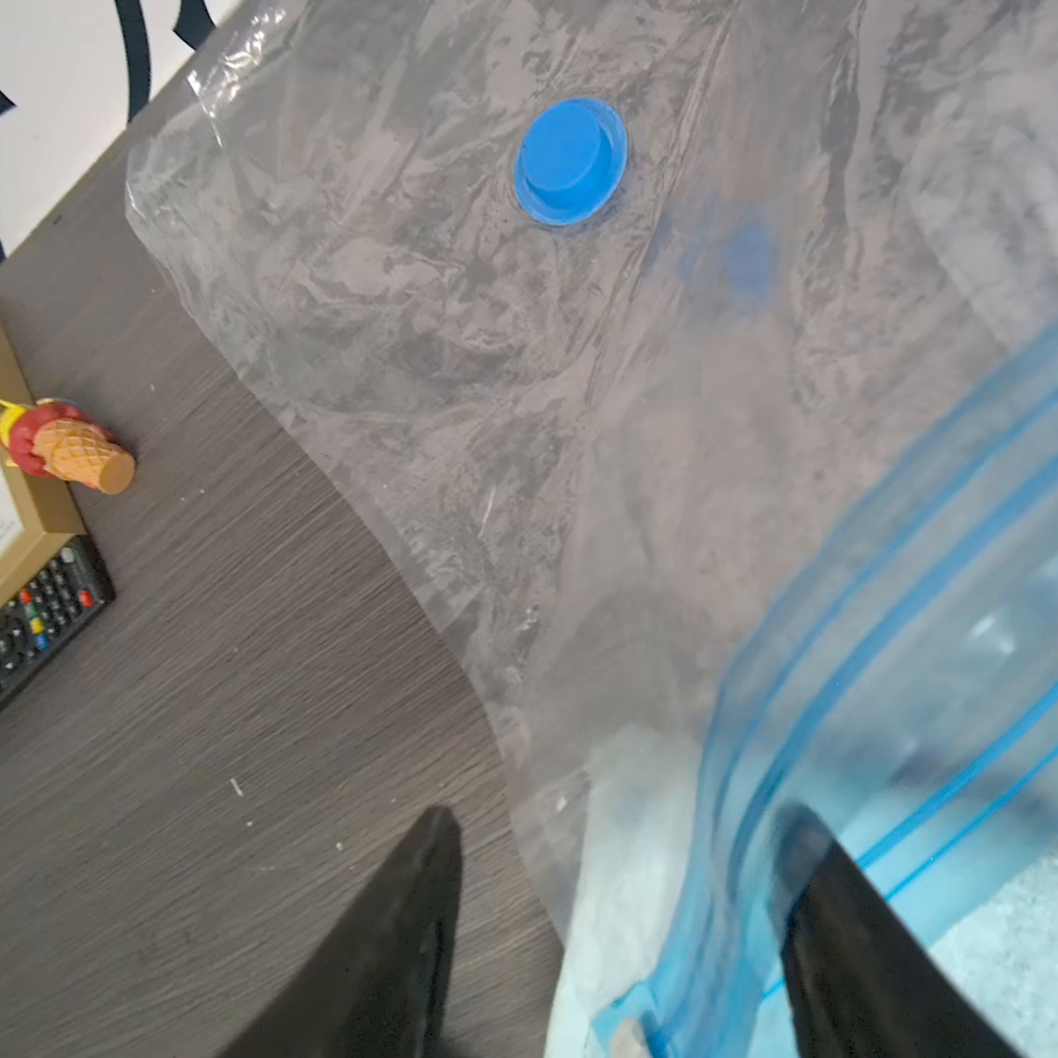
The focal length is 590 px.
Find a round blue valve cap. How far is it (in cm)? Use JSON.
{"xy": [568, 167], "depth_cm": 24.2}
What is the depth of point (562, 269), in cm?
24.9
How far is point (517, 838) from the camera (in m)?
0.237
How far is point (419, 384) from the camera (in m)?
0.269
